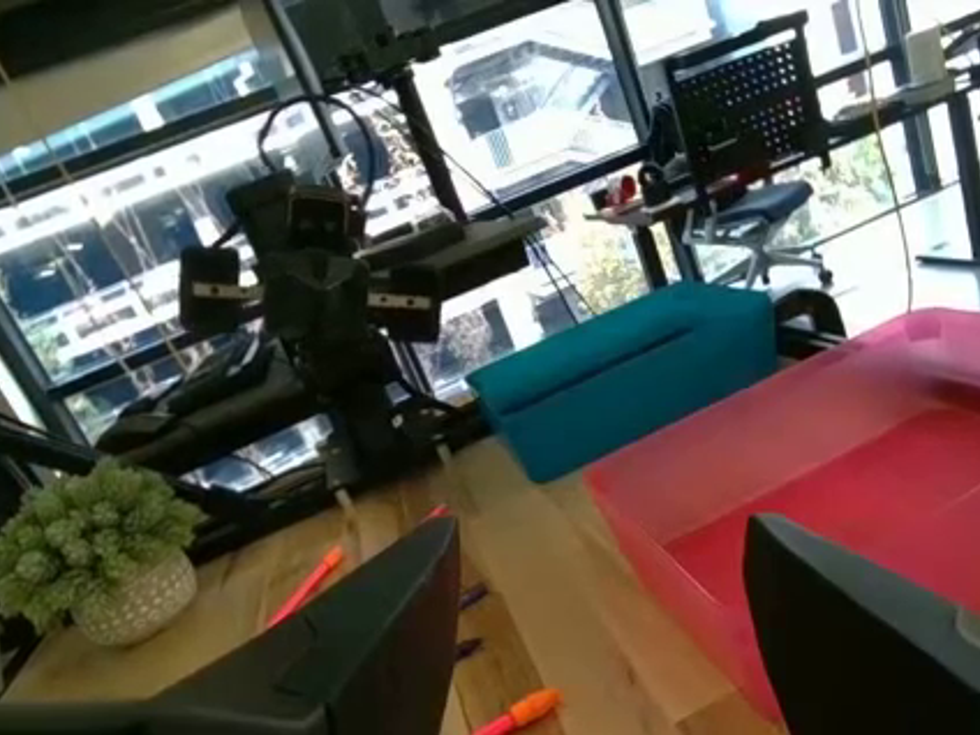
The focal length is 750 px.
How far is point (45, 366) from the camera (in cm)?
311.0
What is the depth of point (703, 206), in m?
2.361
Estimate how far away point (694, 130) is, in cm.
223.4
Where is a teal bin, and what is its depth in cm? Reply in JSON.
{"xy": [669, 354], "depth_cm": 62.5}
